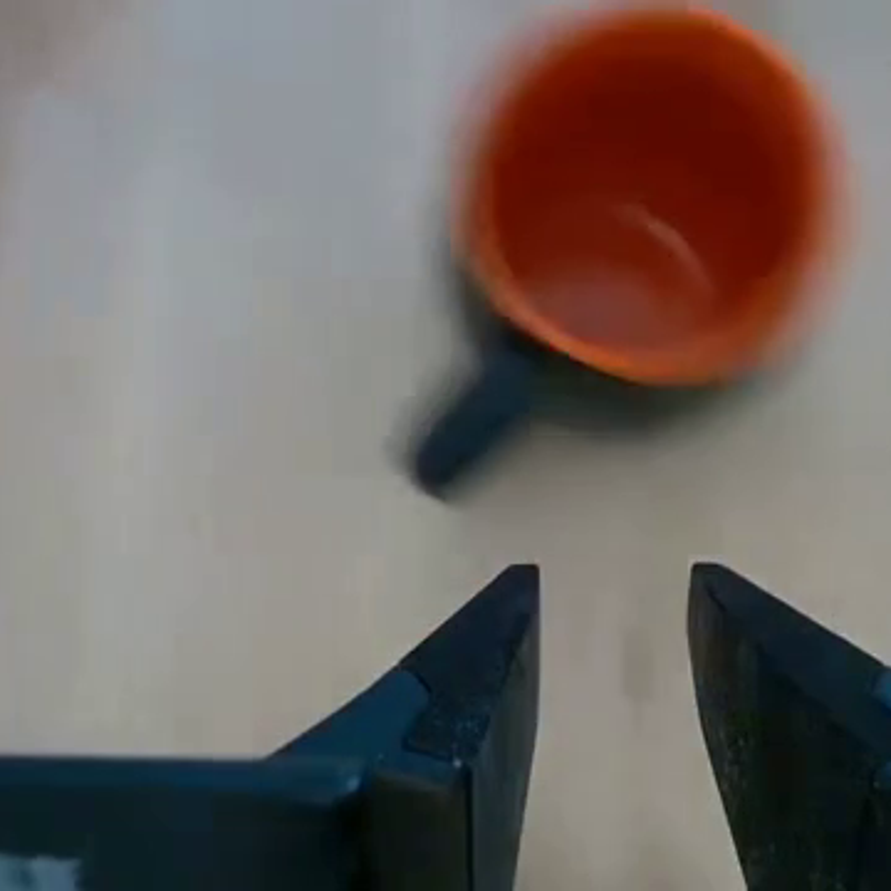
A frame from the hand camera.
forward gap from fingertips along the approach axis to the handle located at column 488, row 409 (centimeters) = 17.4
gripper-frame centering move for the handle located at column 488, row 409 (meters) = 0.028 left, 0.026 down
